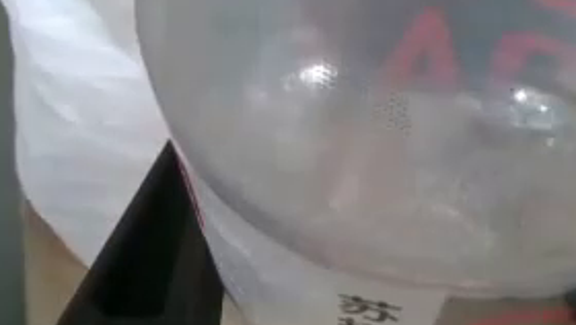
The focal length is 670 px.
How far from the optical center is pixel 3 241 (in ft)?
3.521

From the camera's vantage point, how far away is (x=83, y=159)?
0.293 meters

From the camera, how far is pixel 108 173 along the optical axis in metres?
0.294

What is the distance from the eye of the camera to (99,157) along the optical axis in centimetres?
29.0

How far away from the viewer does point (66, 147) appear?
29.3 cm

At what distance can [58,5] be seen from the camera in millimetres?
300

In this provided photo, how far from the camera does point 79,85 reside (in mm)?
284
